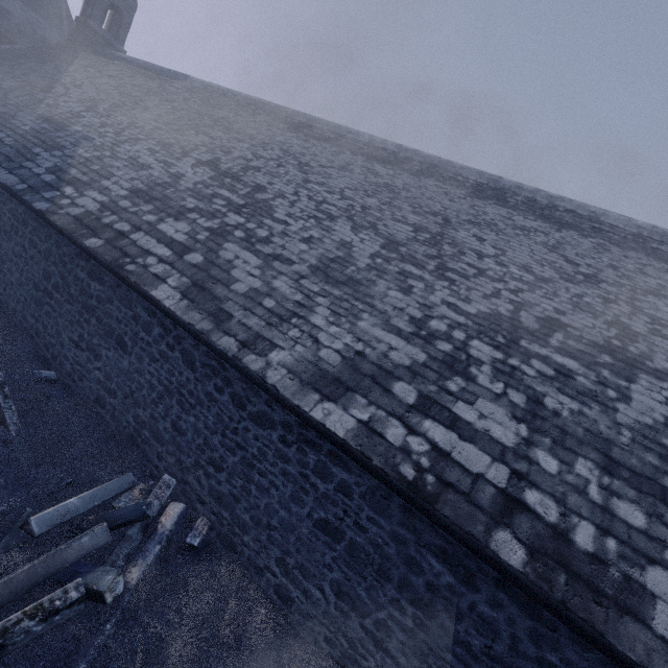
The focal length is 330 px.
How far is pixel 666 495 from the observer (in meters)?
3.78

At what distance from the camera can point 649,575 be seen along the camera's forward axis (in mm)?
3266

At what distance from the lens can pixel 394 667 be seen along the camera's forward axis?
3.83 metres

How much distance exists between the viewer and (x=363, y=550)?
13.2 ft

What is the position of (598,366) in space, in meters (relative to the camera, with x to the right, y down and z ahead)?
(3.99, 0.50, 5.04)

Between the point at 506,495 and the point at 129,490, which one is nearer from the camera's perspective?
the point at 506,495

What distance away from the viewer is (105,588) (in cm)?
345

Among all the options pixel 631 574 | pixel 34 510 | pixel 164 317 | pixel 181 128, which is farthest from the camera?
pixel 181 128

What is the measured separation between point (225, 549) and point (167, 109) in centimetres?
1367

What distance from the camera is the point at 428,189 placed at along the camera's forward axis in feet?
30.4

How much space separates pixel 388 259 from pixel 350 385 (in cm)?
322

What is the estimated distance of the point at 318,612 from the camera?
13.9ft

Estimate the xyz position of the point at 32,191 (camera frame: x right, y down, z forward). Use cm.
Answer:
(-665, -314, 737)

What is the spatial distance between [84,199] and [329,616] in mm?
8972

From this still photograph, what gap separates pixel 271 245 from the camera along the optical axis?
664 cm

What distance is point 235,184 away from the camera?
8.30m

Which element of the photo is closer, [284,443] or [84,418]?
[284,443]

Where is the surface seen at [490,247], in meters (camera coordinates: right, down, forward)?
(3.41, -1.88, 7.30)

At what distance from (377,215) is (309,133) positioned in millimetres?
5717

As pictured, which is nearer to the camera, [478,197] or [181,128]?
[478,197]

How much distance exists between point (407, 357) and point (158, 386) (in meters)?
4.10

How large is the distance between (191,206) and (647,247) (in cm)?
1050

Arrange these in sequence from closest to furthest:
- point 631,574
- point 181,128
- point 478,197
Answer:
point 631,574 < point 478,197 < point 181,128
